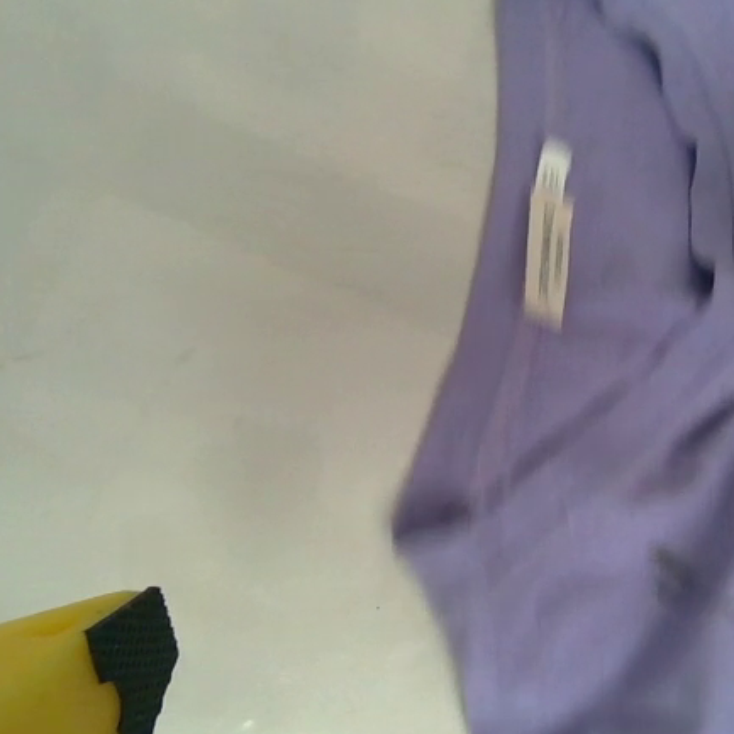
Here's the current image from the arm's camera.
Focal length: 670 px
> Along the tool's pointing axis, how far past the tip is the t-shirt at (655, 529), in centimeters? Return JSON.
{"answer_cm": 10}
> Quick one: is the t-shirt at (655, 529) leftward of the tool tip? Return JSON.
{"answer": false}
